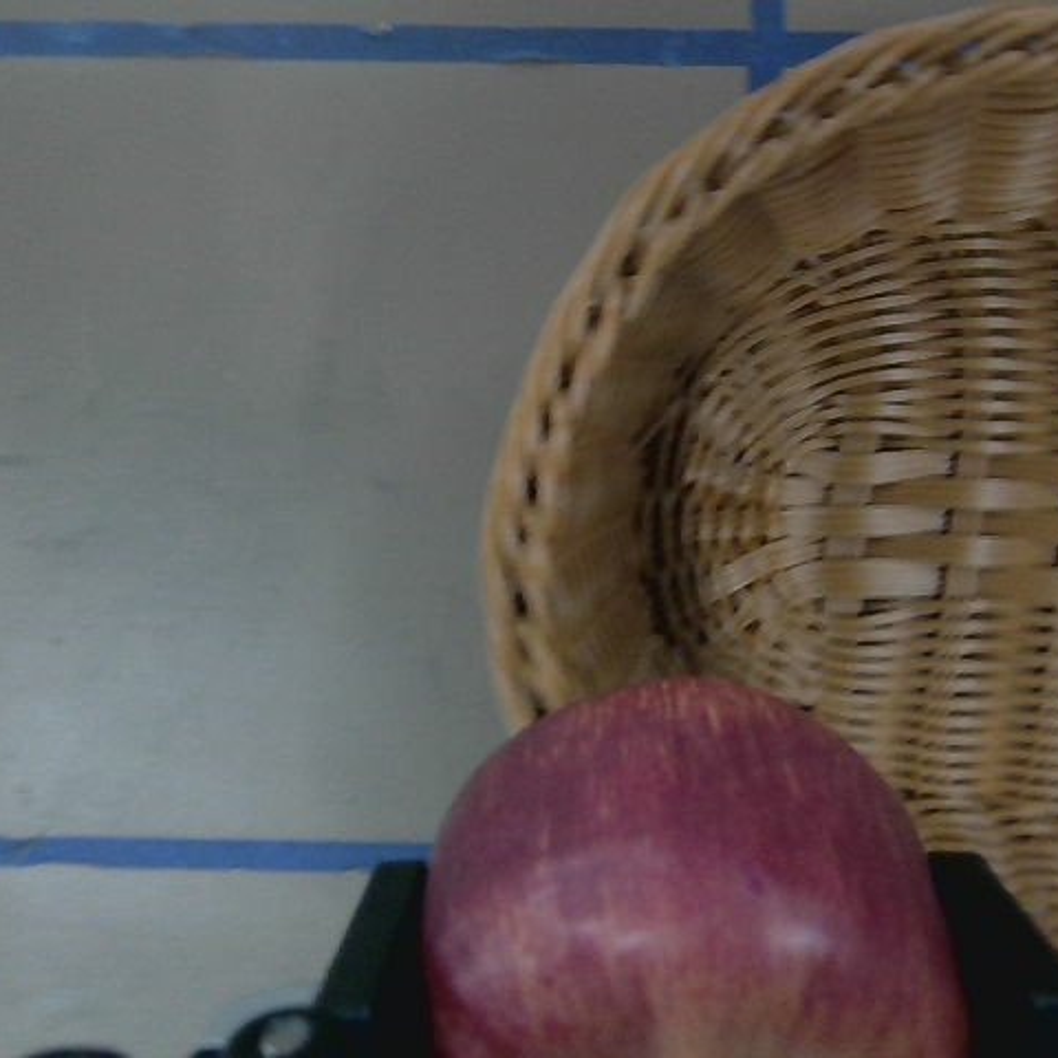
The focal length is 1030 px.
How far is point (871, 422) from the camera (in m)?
0.286
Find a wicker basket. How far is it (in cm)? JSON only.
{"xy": [904, 435], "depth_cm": 28.7}
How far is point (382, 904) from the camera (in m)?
0.136
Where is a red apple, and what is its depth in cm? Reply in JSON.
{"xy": [677, 871], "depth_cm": 13.5}
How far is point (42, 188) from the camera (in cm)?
29.0
